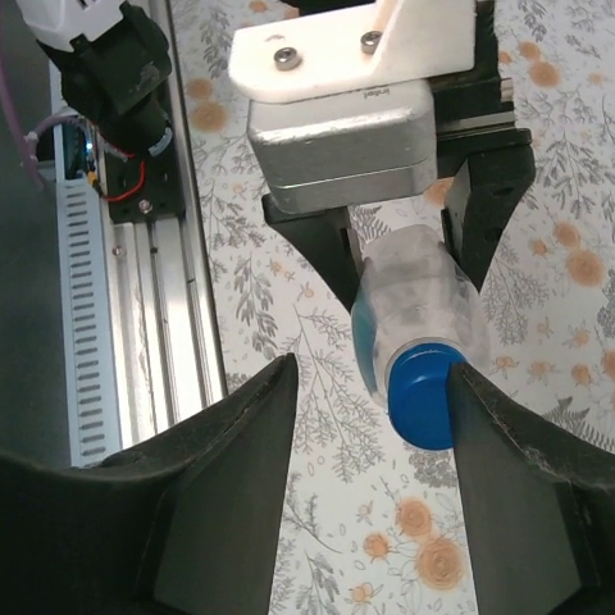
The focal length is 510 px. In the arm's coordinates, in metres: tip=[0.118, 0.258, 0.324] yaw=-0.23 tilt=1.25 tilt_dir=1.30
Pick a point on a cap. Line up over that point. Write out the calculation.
Cap: pixel (424, 395)
Going straight down, the gripper lands at: (335, 458)
Gap right in the picture ≈ 0.019 m
Gap up in the picture ≈ -0.004 m
Picture right, in the arm's axes = (cos(yaw), sin(yaw)) = (cos(-0.23), sin(-0.23)) = (0.974, -0.228)
Picture up, in the arm's axes = (-sin(yaw), cos(yaw)) = (0.228, 0.974)
Move = gap right × picture right + gap up × picture up = 0.019 × (0.974, -0.228) + (-0.004) × (0.228, 0.974) = (0.018, -0.008) m
Target = tip + move = (0.118, 0.258) + (0.018, -0.008) = (0.136, 0.250) m
Distance to move = √(0.018² + (-0.008)²) = 0.01970 m
Lined up already (within 0.02 m)? 0.01970 < 0.02, so yes
